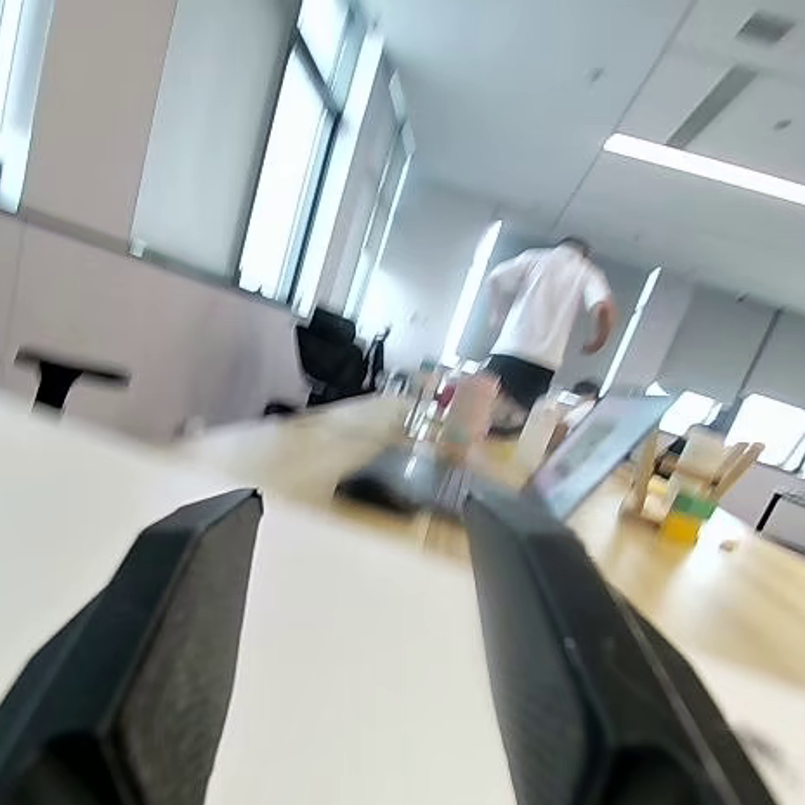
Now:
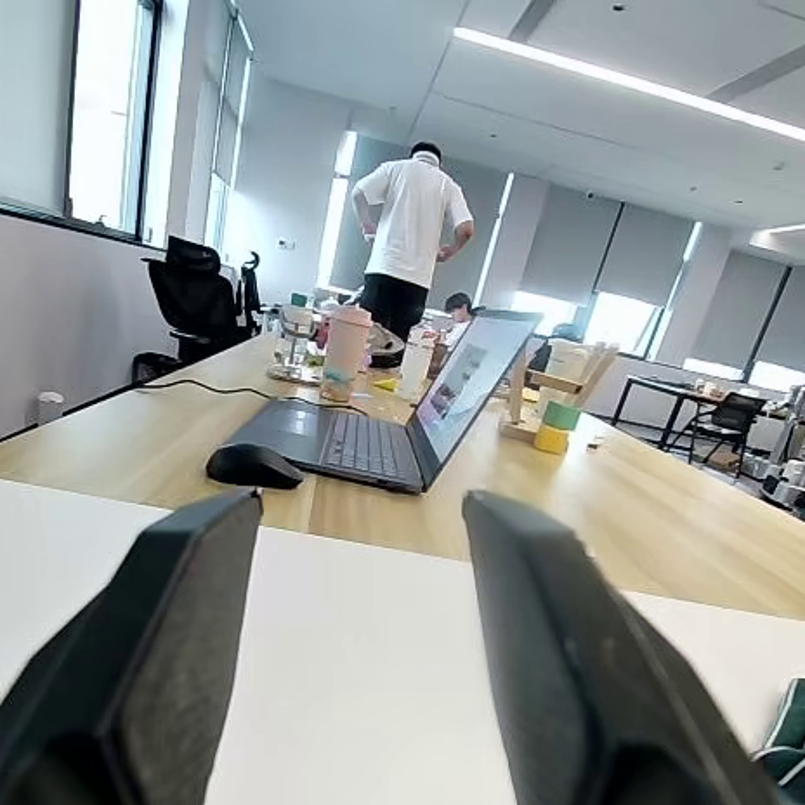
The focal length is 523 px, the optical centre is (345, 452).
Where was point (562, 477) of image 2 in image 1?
[690, 568]
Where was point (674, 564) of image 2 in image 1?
out of view
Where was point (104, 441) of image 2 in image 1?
[254, 455]
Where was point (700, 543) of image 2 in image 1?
out of view
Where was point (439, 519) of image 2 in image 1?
hidden
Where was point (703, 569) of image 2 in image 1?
out of view
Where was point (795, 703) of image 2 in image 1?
out of view
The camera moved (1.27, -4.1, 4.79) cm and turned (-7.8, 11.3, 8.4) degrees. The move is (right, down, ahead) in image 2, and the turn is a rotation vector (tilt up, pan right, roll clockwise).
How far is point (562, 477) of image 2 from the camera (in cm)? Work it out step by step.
Match in image 1: (690, 568)
Lens distortion: small
Without the rotation = (690, 568) rotated by (7.8, -11.3, -8.4) degrees = (561, 449)
Disparity in y = 449 − 477 = -28 px
Pixels from centre = 449 − 452 = -3 px
Depth = (focal length × move down − pixels from centre × move ahead) / disparity = (523 × (-4.1) − (-3) × 4.79) / (-28) = (-2144.3 − (-14.37)) / (-28) = -2129.93 / (-28) = 76.1 cm
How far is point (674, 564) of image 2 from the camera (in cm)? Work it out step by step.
Match in image 1: out of view, so can't triangulate
Depth ≈ 52.2 cm
